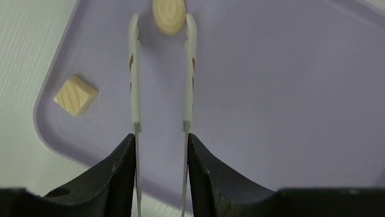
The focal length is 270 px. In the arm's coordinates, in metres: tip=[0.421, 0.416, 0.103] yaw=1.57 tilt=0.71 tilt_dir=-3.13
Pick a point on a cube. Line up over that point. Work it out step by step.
Cube: at (76, 95)
Going straight down, the gripper lands at: (163, 111)
Error right in the picture ≈ -0.071 m
Error up in the picture ≈ 0.016 m
Picture right, in the arm's axes = (cos(yaw), sin(yaw)) = (cos(1.57), sin(1.57)) = (0.001, 1.000)
Picture up, in the arm's axes = (-sin(yaw), cos(yaw)) = (-1.000, 0.001)
Move = error right · picture right + error up · picture up = -0.071 · (0.001, 1.000) + 0.016 · (-1.000, 0.001) = (-0.016, -0.071) m
Target = tip + move = (0.421, 0.416) + (-0.016, -0.071) = (0.405, 0.345) m
Length of the move = √((-0.016)² + (-0.071)²) = 0.073 m
Lined up before the move (within 0.02 m)? 0.073 ≥ 0.02, so no
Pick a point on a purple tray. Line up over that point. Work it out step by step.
Purple tray: at (275, 74)
Going straight down, the gripper lands at: (163, 111)
Error right in the picture ≈ 0.096 m
Error up in the picture ≈ 0.031 m
Picture right, in the arm's axes = (cos(yaw), sin(yaw)) = (cos(1.57), sin(1.57)) = (0.001, 1.000)
Picture up, in the arm's axes = (-sin(yaw), cos(yaw)) = (-1.000, 0.001)
Move = error right · picture right + error up · picture up = 0.096 · (0.001, 1.000) + 0.031 · (-1.000, 0.001) = (-0.031, 0.096) m
Target = tip + move = (0.421, 0.416) + (-0.031, 0.096) = (0.390, 0.512) m
Length of the move = √((-0.031)² + 0.096²) = 0.101 m
Lined up before the move (within 0.02 m)? 0.101 ≥ 0.02, so no
